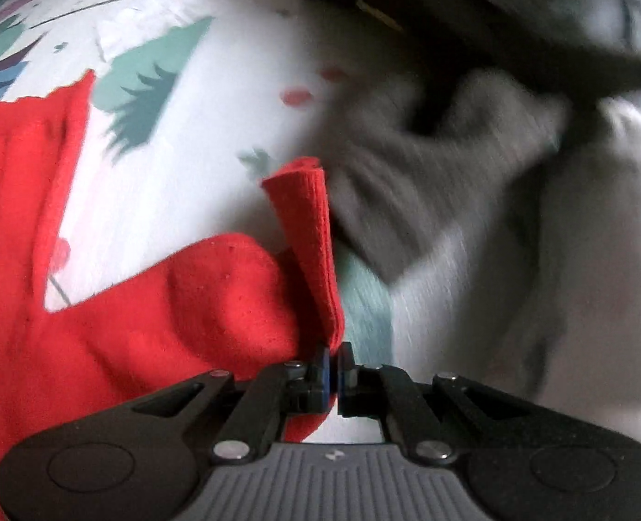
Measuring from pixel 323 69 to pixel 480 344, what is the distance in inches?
9.24

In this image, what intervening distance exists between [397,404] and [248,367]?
91 mm

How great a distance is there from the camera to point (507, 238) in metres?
0.20

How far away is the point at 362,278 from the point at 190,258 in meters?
0.09

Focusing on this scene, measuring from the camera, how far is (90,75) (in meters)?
0.23

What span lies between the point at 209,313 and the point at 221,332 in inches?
0.45

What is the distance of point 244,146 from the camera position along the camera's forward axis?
211mm

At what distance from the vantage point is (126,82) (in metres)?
0.24

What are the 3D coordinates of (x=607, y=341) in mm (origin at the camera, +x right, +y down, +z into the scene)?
(126, 35, 109)

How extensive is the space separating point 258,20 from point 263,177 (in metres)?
0.21

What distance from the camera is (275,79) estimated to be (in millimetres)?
241

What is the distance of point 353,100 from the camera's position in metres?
0.24

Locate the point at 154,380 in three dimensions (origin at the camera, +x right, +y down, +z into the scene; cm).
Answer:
(-7.4, 5.3, 13.3)

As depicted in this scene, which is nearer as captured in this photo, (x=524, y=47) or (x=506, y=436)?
(x=506, y=436)

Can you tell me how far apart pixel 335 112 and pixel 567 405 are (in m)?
0.23

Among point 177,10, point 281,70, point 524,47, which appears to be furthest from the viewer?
point 177,10

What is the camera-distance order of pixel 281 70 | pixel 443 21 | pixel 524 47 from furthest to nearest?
pixel 281 70, pixel 443 21, pixel 524 47

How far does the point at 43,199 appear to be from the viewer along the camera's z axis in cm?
17.9

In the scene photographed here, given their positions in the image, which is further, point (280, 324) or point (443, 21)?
point (443, 21)

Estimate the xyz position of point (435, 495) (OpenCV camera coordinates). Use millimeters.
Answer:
(18, 37, 42)

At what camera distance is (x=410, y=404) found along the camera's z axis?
71 millimetres

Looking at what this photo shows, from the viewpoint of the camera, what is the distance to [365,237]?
6.58 inches

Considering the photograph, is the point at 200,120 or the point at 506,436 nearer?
the point at 506,436
